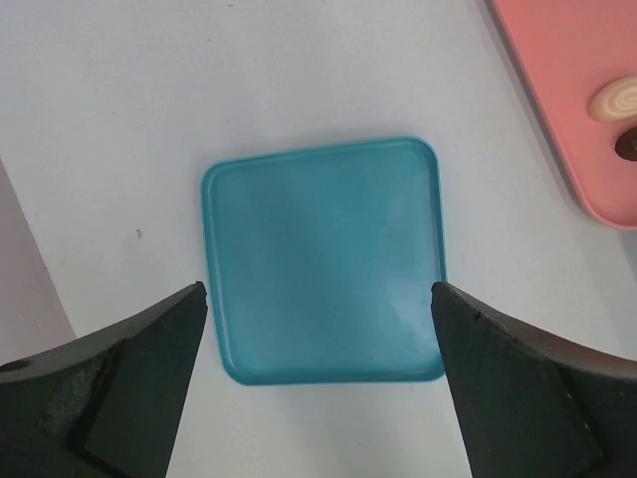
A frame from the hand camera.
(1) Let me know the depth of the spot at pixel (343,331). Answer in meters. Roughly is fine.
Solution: Somewhere near 0.31 meters.
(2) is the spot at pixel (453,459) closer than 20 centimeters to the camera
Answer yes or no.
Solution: no
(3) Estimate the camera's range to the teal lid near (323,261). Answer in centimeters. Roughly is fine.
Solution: The depth is 31 centimeters.
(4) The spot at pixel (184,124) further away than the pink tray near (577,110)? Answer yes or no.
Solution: yes
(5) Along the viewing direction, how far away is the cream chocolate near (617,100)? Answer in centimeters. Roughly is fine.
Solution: Around 25 centimeters.
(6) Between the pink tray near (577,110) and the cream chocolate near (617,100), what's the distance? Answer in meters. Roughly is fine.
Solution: Looks like 0.02 meters.
